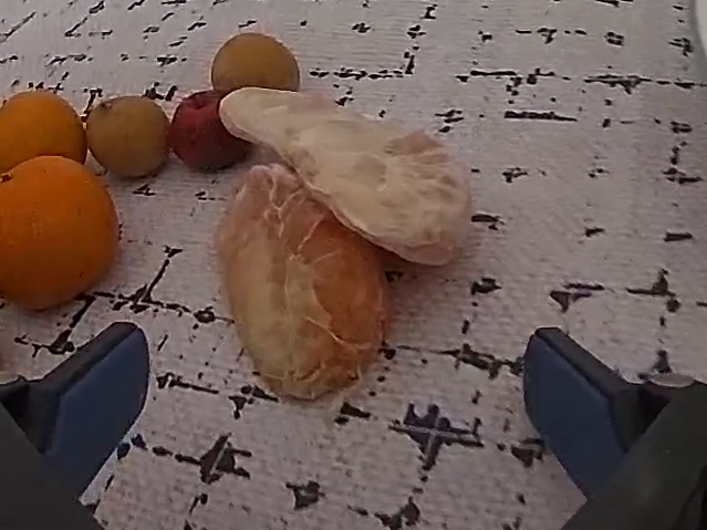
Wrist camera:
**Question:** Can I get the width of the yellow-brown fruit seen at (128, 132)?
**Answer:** 26 millimeters

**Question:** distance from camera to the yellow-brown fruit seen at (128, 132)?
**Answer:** 248 millimeters

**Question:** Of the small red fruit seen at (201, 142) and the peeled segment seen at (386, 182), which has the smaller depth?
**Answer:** the peeled segment

